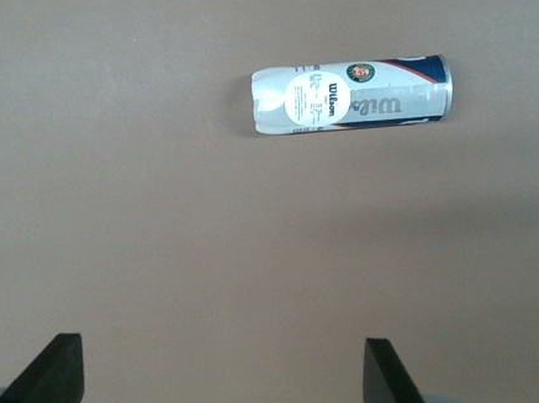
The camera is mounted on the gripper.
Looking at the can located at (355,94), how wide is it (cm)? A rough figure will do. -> I'd estimate 7cm.
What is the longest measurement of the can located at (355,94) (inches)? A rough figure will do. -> Roughly 8in at its longest.
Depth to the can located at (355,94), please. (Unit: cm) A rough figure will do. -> It's roughly 51cm from the lens.
